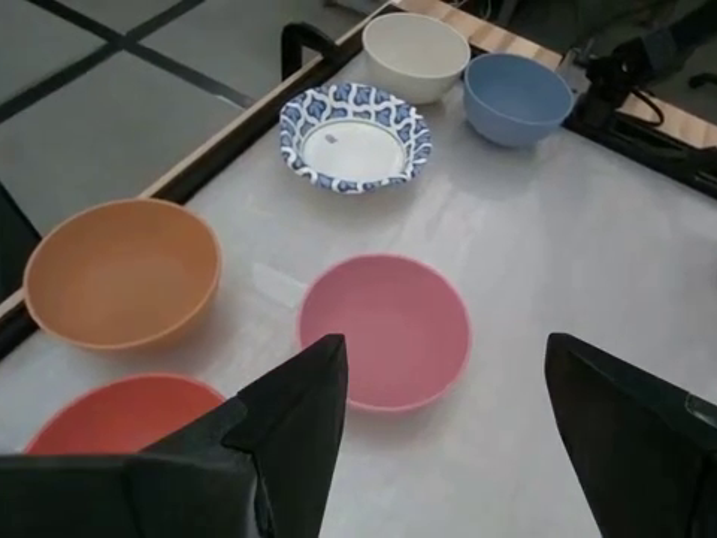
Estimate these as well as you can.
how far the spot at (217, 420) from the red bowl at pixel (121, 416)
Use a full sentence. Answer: A string stretched from the spot at (217, 420) to the red bowl at pixel (121, 416) would measure 14.4 in.
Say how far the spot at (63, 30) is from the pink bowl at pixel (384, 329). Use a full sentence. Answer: Measured point to point, the spot at (63, 30) and the pink bowl at pixel (384, 329) are 75.6 in apart.
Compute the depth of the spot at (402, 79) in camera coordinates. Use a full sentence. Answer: The distance from the camera to the spot at (402, 79) is 25.3 in.
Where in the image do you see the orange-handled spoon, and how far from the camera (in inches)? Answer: I can't find the orange-handled spoon in this picture.
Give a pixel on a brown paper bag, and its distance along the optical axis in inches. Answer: I don't see a brown paper bag.
